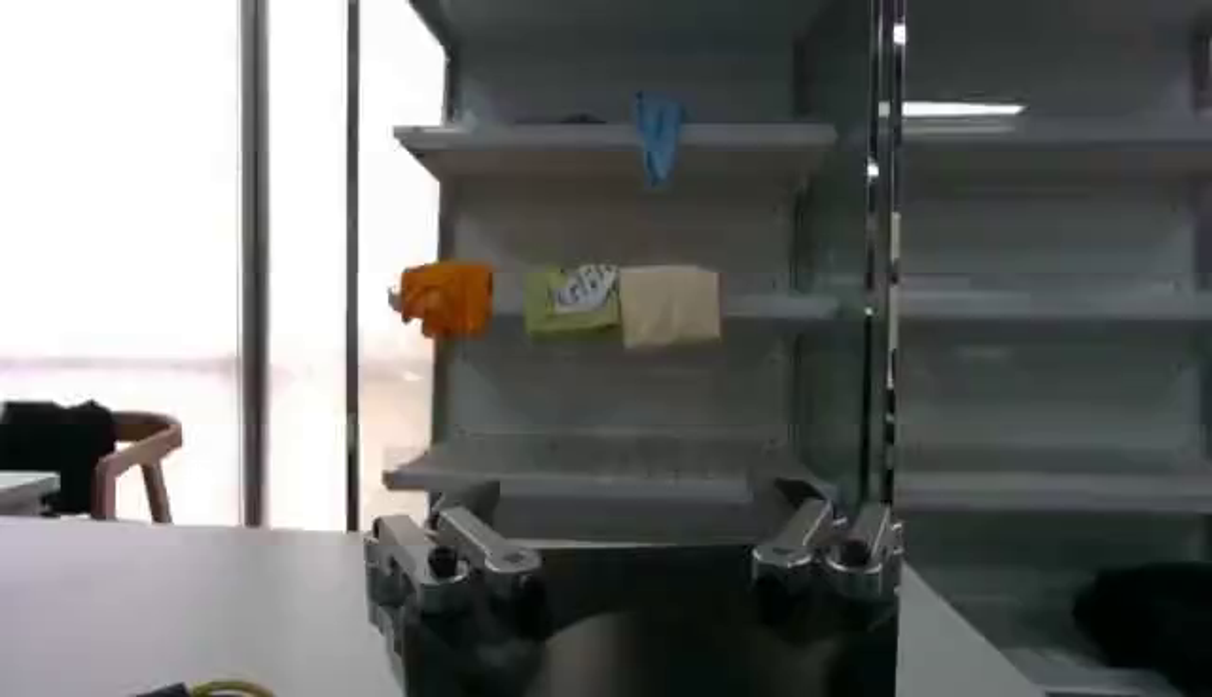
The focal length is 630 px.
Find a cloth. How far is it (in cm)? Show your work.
Position in the image: (667, 294)
Opposite edges: (622, 308), (719, 302)
Span in pixels = √((719 - 622)² + (308 - 302)²) = 97 px
Real span ≈ 18.7 cm
Distance from the camera = focal length · real span / span in pixels = 630 · 18.7 / 97 = 121.5 cm
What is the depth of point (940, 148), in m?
1.20
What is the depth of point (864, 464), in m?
1.13
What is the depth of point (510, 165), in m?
1.41
